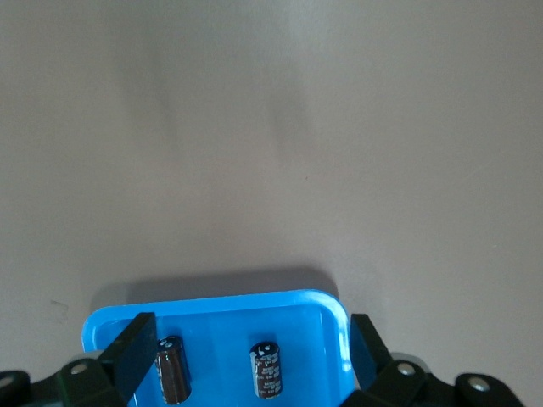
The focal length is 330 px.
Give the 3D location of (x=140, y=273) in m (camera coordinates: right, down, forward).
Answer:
(-0.140, 0.069, 0.343)

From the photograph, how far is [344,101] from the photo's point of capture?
30.4 cm

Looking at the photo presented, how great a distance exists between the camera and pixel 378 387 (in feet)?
0.305

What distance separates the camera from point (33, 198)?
0.334 m

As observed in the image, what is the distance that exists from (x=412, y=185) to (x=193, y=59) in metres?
0.238

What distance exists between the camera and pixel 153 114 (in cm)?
31.4

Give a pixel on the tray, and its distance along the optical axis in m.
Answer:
(221,309), 0.311 m

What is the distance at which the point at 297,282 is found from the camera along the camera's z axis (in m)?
0.336

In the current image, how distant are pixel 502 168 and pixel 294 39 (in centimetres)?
22.8

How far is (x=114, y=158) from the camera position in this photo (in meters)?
0.323

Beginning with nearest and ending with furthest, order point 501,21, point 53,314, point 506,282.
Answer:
point 501,21 < point 506,282 < point 53,314

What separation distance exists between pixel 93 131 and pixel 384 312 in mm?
343

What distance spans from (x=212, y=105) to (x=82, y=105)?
0.417 feet

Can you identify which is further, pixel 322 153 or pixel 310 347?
pixel 310 347

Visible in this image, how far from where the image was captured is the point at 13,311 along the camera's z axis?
358 mm

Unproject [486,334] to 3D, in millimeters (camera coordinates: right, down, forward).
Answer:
(219, 131, 336)

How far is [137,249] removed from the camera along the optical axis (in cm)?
33.8

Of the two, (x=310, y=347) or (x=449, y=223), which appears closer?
(x=449, y=223)
